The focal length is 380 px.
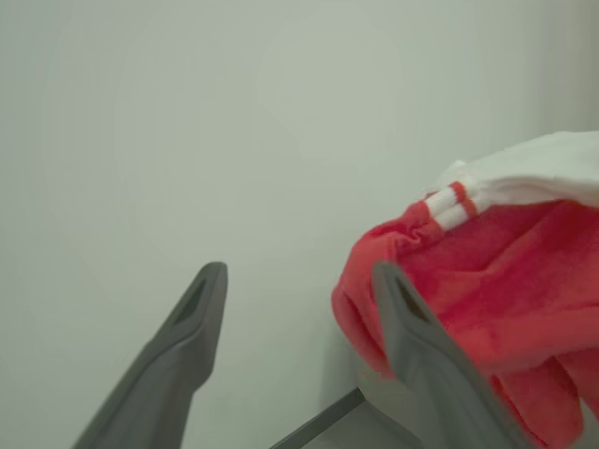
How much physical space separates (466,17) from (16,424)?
3.192ft

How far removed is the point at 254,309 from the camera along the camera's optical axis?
594mm

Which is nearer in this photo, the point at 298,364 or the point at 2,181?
the point at 2,181

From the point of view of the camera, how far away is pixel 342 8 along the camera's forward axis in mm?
567

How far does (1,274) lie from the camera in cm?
39.8

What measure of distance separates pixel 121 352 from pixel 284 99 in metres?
0.408

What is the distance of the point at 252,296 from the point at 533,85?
34.87 inches

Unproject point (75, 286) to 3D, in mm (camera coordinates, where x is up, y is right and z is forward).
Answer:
(-73, -263, 443)

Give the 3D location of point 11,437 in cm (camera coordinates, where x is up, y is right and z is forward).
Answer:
(-25.0, -33.6, 43.1)

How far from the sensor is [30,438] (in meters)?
0.443

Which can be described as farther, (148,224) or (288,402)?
(288,402)

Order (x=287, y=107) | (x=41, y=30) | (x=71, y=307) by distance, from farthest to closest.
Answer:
(x=287, y=107) > (x=71, y=307) > (x=41, y=30)

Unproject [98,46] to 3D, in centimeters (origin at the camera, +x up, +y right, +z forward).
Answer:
(19.4, -21.9, 40.5)

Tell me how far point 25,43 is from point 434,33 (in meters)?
0.638

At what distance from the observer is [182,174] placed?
0.488m

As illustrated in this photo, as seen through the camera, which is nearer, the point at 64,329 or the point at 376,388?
the point at 64,329

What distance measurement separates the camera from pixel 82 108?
0.410 metres

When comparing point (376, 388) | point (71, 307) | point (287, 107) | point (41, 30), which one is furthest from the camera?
point (376, 388)

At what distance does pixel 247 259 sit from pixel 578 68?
3.750 feet

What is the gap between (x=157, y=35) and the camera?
1.427 ft

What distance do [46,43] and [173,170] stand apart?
0.605 ft

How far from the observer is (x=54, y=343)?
442 mm

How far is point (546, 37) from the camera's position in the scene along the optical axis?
92.1 centimetres
